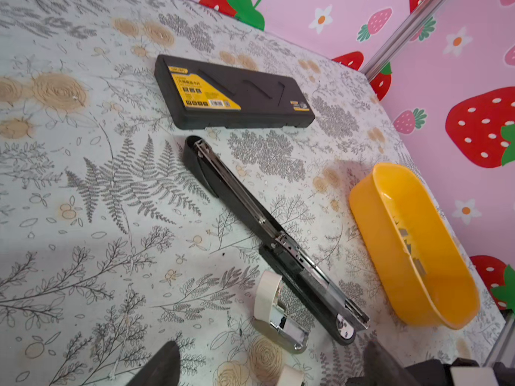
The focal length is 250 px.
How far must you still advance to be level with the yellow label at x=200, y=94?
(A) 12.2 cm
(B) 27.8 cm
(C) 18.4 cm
(B)
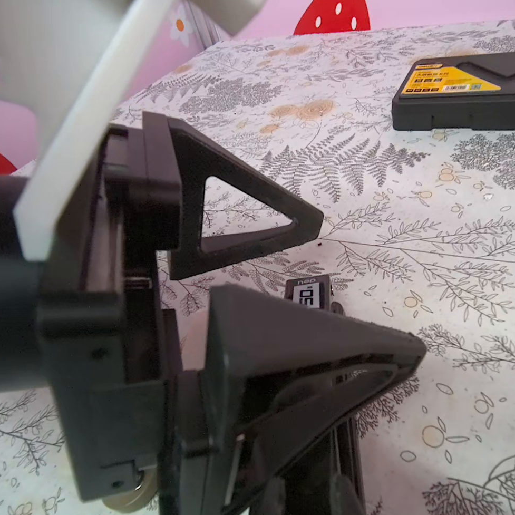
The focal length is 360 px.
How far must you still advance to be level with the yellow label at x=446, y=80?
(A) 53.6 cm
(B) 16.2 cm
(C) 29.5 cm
(C)
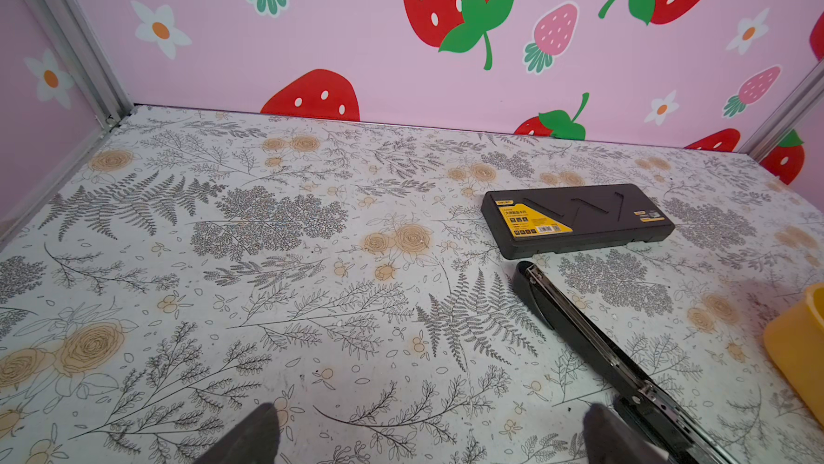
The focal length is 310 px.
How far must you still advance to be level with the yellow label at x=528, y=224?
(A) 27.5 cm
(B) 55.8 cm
(A)
